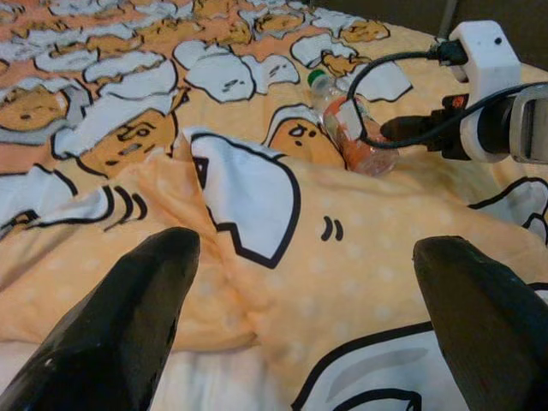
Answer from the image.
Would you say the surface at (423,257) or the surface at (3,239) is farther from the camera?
The surface at (3,239)
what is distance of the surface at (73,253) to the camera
About 11.1 in
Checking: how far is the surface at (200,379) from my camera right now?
About 9.4 in
